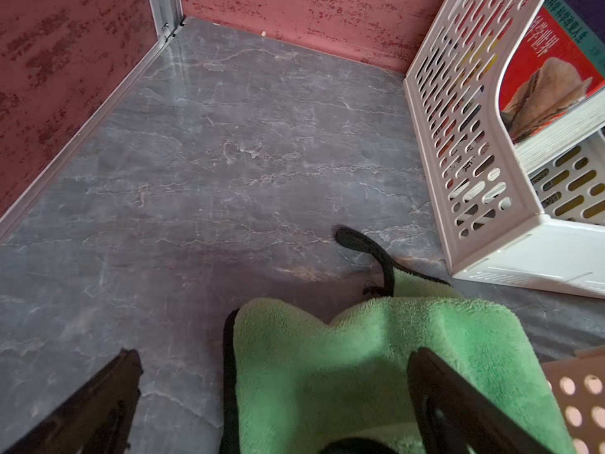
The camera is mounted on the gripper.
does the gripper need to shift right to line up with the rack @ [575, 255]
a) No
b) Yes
b) Yes

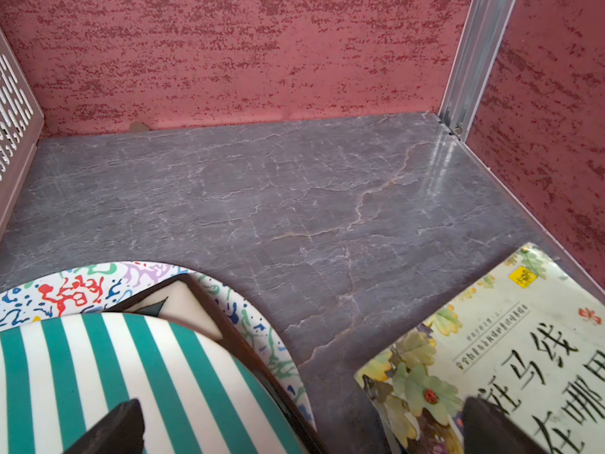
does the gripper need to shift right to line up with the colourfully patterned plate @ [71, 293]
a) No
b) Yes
a) No

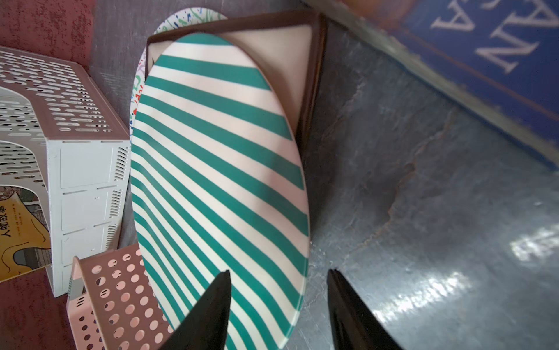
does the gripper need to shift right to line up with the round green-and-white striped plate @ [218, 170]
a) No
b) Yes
a) No

